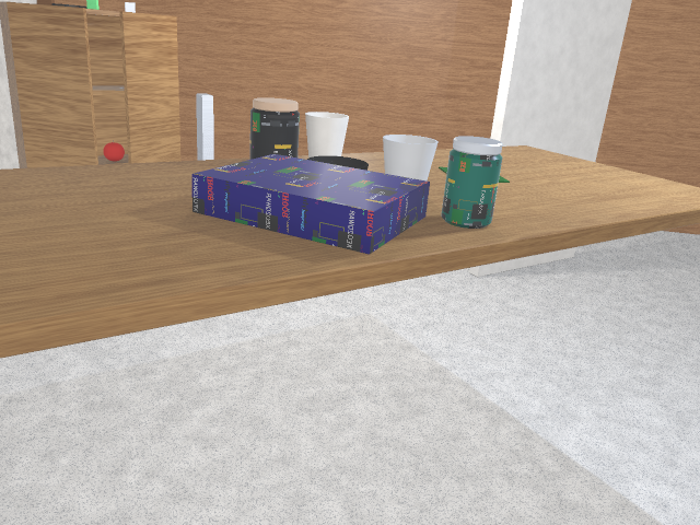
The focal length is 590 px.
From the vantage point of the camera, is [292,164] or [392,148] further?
[392,148]

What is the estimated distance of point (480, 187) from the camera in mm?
791

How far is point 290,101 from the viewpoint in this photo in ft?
3.50

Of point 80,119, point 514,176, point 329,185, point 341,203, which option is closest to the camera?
point 341,203

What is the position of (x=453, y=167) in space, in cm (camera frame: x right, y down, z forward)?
(14.1, -12.9, 80.1)

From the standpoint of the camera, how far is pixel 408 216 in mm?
784

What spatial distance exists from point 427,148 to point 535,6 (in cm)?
200.0

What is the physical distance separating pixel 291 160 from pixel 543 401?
4.699 ft

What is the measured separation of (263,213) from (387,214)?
0.16 metres

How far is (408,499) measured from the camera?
1.50 metres

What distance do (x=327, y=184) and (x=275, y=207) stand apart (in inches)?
3.36

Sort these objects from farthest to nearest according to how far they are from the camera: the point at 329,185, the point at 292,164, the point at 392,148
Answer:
the point at 392,148, the point at 292,164, the point at 329,185

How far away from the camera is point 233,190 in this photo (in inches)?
29.55

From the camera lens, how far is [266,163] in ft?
2.84

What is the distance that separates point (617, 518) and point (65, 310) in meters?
1.48

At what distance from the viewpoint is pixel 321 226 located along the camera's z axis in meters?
0.71

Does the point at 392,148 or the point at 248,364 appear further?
the point at 248,364

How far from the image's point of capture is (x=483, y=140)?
0.80 meters

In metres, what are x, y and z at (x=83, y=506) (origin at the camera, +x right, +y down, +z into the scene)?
(-0.634, 0.582, 1.395)

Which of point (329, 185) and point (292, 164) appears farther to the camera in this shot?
point (292, 164)

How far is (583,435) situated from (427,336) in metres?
0.71

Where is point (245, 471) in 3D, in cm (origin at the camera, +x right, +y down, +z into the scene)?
(-27.5, 55.2, 154.6)

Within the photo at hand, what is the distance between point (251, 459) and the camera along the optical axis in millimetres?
1591
